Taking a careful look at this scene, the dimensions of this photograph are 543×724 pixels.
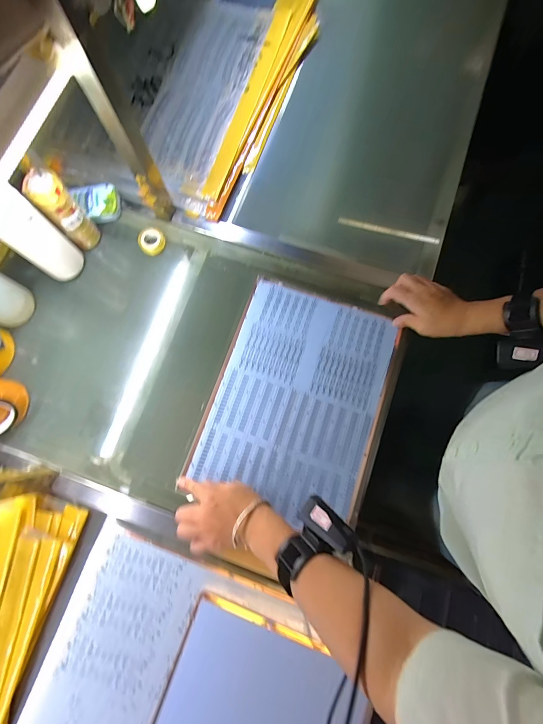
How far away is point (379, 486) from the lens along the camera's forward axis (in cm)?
76.0

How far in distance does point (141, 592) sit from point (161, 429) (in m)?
0.23

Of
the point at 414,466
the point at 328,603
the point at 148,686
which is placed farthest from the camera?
the point at 414,466

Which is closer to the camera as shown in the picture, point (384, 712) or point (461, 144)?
point (384, 712)

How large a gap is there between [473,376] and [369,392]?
0.837ft

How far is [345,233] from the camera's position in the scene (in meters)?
0.71

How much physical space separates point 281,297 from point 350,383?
190 millimetres

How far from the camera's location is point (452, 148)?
445 millimetres

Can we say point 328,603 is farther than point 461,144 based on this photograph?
No

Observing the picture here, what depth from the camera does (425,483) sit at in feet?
2.43

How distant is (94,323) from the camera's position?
63.6cm

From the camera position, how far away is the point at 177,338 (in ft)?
1.82

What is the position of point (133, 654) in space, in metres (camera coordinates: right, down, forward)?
(-0.191, 0.405, 0.446)

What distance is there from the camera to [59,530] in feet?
1.55

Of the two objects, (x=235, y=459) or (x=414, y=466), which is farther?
(x=414, y=466)

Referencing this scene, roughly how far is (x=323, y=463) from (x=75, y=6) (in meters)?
0.60

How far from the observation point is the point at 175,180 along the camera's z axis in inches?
23.81

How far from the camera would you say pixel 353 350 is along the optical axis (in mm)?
545

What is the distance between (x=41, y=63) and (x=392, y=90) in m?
0.38

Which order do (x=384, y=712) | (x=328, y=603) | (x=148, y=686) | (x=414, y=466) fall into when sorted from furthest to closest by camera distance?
(x=414, y=466)
(x=148, y=686)
(x=328, y=603)
(x=384, y=712)

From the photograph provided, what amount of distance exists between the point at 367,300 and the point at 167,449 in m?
0.43

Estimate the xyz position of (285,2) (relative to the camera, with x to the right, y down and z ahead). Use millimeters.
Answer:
(26, -687, 615)

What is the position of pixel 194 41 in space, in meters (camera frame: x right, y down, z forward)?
(-0.154, -0.640, 0.643)
